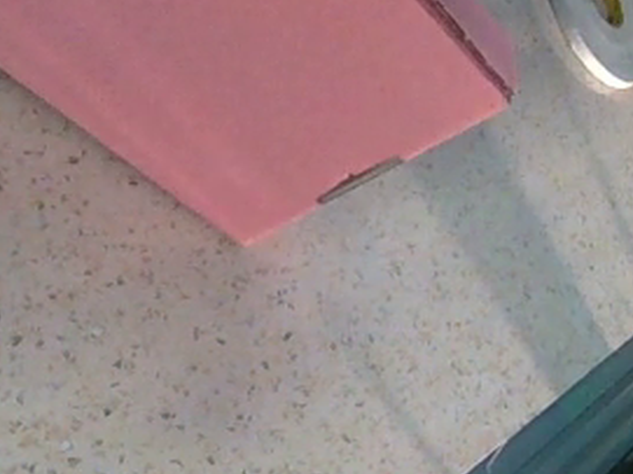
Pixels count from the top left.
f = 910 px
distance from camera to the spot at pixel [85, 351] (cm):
31.6
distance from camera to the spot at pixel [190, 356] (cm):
34.4
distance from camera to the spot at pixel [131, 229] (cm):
34.2
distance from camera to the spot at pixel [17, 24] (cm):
29.6
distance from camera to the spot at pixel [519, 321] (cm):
48.9
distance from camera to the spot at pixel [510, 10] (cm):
57.1
